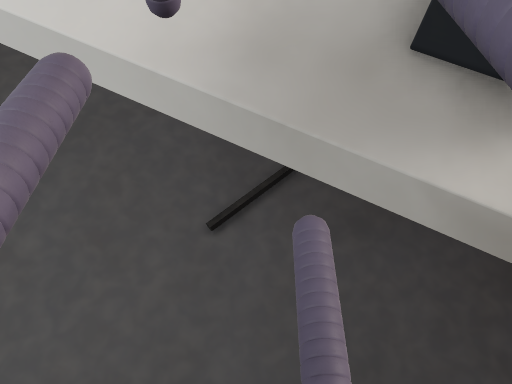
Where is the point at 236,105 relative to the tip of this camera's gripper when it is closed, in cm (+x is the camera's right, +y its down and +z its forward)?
(-1.7, -2.7, 12.6)

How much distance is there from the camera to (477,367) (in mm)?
868

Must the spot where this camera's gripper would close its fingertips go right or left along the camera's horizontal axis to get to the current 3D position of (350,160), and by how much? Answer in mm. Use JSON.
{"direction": "right", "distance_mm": 58}

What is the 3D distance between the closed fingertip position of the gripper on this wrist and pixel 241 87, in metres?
0.14

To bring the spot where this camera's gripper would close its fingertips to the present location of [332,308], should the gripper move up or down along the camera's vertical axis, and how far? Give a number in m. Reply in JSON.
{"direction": "down", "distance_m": 0.074}

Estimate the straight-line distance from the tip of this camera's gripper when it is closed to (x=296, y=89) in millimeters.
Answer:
139

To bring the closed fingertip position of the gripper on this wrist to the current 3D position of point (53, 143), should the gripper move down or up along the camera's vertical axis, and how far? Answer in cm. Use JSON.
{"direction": "down", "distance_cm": 1.9}

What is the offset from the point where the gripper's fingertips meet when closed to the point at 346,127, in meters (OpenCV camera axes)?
(0.055, -0.011, 0.116)

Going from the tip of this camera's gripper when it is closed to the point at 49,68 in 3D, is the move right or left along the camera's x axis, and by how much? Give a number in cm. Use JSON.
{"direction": "left", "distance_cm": 6.3}

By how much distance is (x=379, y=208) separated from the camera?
1.05 metres

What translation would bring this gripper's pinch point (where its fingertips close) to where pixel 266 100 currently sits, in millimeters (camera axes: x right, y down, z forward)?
(3, -31, 126)

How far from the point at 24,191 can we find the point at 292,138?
194 millimetres

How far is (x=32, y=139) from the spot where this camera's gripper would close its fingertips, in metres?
0.07

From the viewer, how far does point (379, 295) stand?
94.0cm

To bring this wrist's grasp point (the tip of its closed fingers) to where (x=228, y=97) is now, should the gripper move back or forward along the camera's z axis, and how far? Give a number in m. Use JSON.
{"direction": "forward", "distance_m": 0.127}

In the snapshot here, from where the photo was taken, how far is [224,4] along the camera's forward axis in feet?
1.02

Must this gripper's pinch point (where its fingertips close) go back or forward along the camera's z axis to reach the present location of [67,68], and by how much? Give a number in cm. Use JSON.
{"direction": "back", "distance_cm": 2.2}

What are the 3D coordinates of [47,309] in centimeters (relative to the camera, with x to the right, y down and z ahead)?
(-49.1, 27.7, 91.3)

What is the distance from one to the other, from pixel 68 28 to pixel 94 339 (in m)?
0.78
